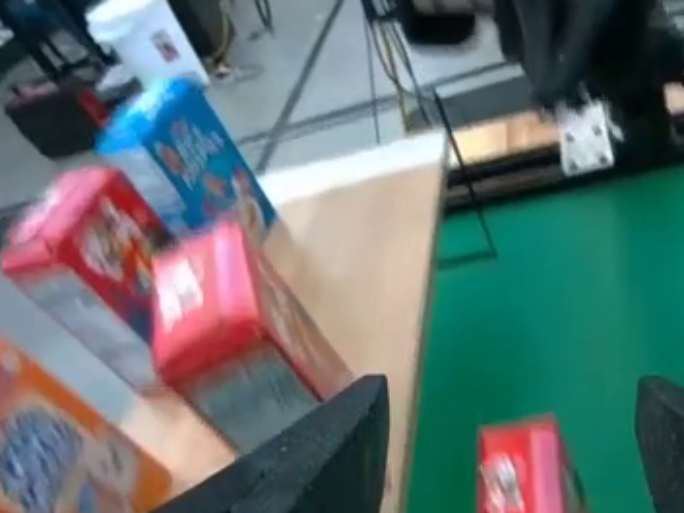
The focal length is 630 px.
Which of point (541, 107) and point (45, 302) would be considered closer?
point (541, 107)

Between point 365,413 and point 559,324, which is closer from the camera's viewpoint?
point 365,413

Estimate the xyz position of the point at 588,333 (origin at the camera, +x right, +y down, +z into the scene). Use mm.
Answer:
(197, 62, 477)

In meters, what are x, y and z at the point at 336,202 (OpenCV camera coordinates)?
(-0.002, -0.042, 0.503)

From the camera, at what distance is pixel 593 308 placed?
1.619 feet

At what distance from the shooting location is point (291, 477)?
0.070m

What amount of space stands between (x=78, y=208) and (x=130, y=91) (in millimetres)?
3854

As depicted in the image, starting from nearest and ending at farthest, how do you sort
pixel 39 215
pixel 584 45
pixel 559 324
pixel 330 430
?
1. pixel 330 430
2. pixel 584 45
3. pixel 39 215
4. pixel 559 324

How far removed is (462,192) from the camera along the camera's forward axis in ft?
2.210

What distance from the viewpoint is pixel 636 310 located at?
0.472m

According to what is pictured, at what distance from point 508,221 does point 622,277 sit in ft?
0.486

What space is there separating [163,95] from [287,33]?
387.1 centimetres

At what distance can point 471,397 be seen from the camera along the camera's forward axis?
1.592ft

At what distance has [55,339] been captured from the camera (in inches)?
100.73

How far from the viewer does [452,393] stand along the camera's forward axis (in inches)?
19.59

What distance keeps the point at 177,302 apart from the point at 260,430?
0.058 meters

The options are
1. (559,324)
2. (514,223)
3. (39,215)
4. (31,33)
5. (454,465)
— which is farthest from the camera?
(31,33)

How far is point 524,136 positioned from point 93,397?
6.187ft

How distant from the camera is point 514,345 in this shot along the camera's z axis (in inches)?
19.83

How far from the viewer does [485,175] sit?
2.227 feet

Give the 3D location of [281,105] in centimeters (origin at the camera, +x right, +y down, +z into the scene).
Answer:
(-28.4, -76.4, 334.4)

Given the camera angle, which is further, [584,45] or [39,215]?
[39,215]

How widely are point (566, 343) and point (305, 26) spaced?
3.890 metres
